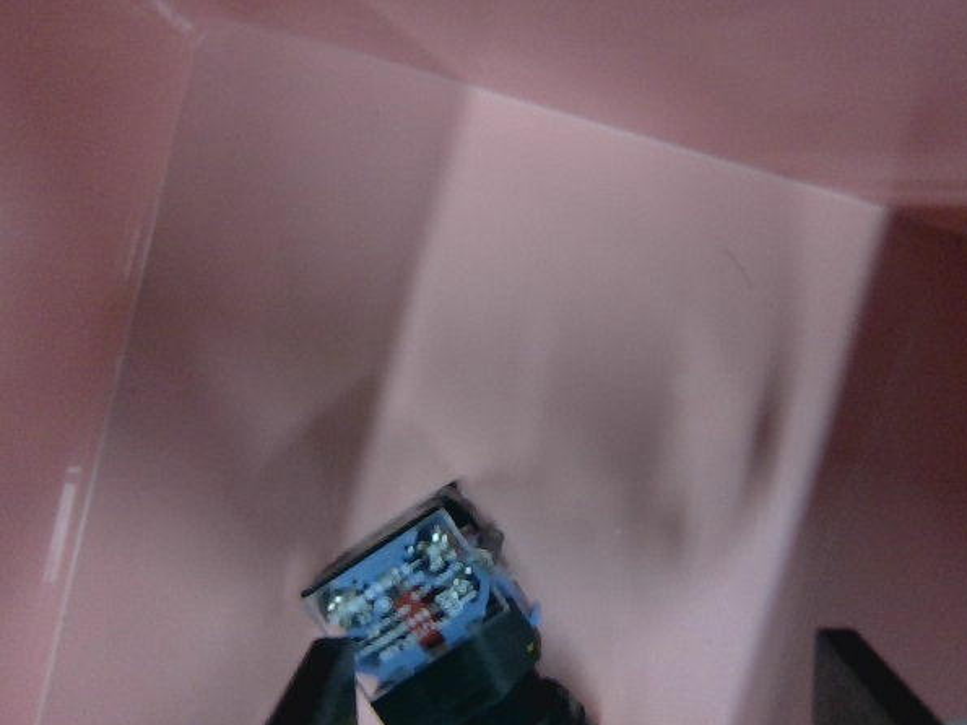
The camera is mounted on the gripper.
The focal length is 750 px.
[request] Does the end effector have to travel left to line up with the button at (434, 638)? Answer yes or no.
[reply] yes
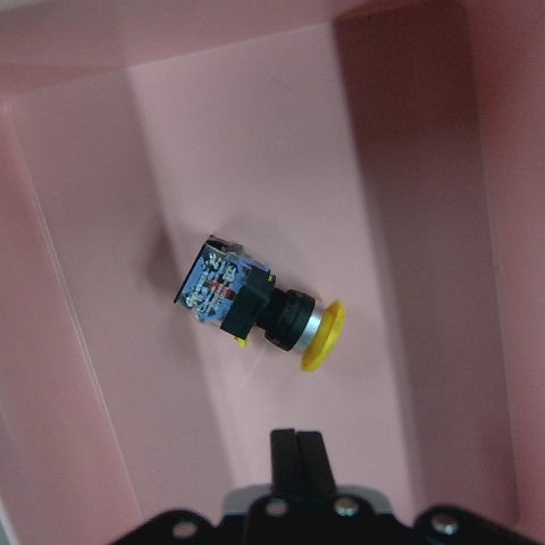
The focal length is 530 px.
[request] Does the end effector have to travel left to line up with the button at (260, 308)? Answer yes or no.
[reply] yes
